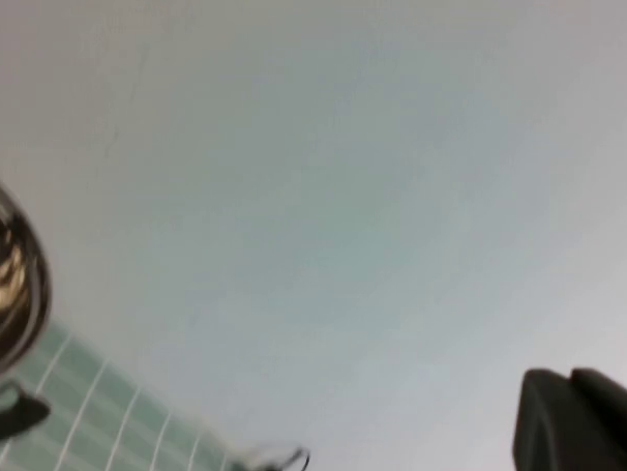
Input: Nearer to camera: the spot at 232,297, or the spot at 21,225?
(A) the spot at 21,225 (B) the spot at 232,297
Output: A
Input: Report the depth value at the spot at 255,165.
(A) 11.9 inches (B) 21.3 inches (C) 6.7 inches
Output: B
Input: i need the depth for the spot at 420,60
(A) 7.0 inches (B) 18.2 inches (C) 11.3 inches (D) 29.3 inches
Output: B
